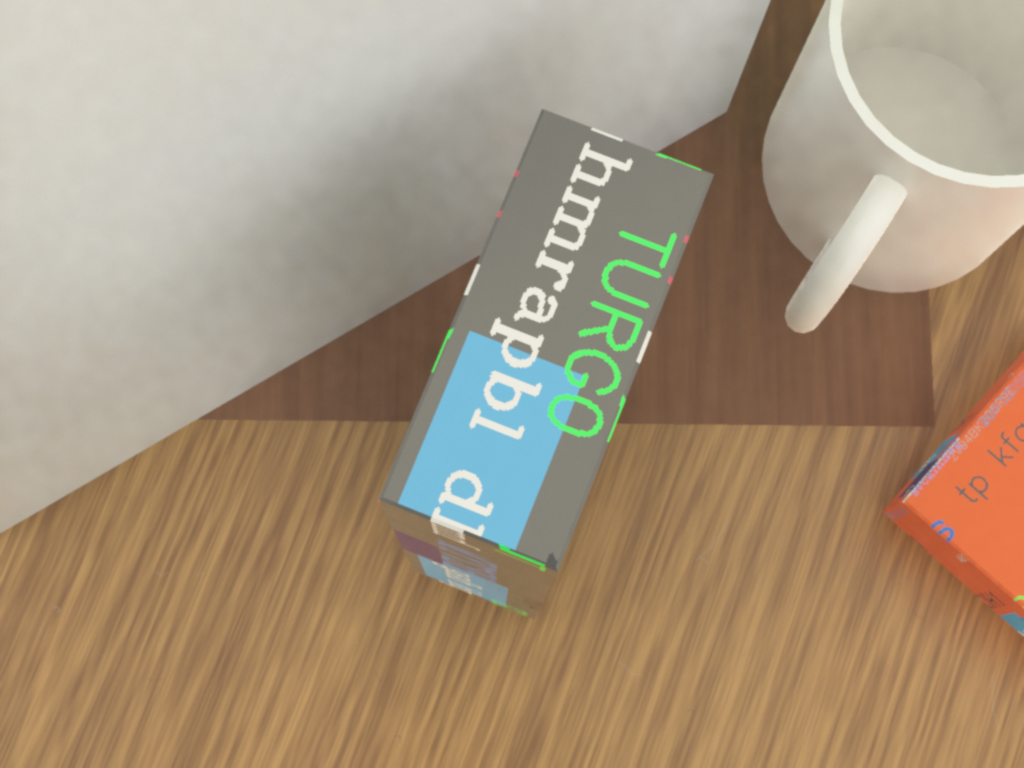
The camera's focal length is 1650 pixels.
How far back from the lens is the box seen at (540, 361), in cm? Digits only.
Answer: 33.9
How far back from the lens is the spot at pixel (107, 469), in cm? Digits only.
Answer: 50.3
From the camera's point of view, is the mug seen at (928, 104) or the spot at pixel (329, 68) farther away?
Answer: mug seen at (928, 104)
